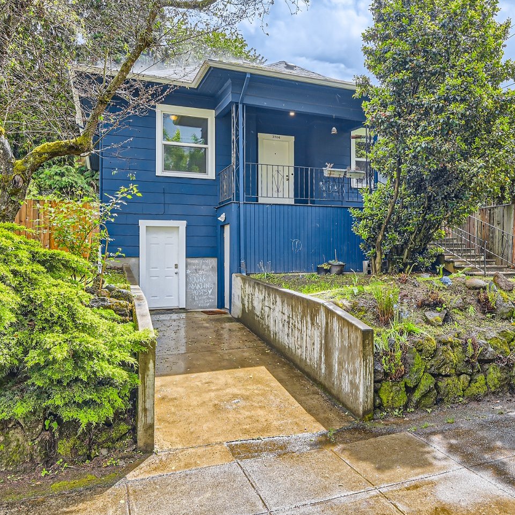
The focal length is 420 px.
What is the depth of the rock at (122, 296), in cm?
513.7
